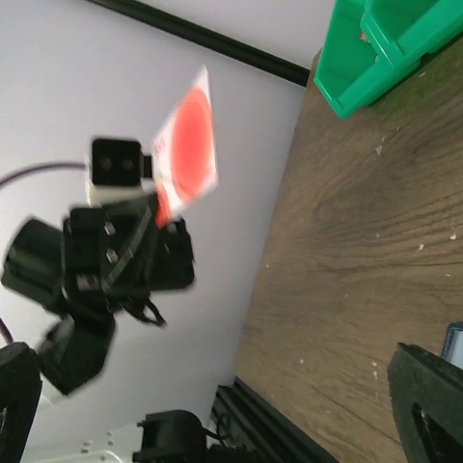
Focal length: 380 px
Looking at the image, does the card sit to the right of the end effector?
1) No 2) Yes
1
how far r the fingers from the large red circle located at (192, 137)
1) 116mm 2) 59mm
1
How far must you still advance to be level with the card?
1) 56mm 2) 235mm 3) 115mm 4) 28mm
3
Which way in the onboard image, up or down, gets the tool pointing at the card?
1) up 2) down
1
